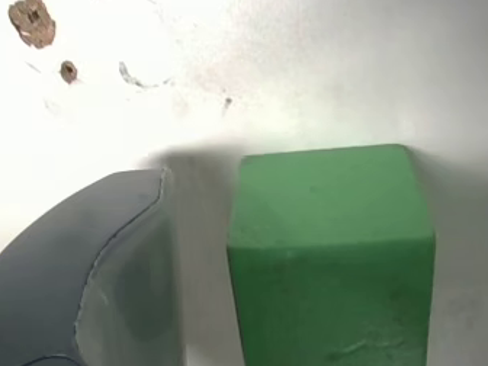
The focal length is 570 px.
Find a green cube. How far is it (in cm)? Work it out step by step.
Location: (331, 265)
Edge pixels: (228, 263), (433, 263)
Apparent size = 433 - 228 = 205 px
Actual size ≈ 3.9 cm
Depth = focal length × actual size / apparent size = 570 × 3.9 / 205 = 10.8 cm
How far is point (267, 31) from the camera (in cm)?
12.8
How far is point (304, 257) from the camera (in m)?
0.110
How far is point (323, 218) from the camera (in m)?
0.115
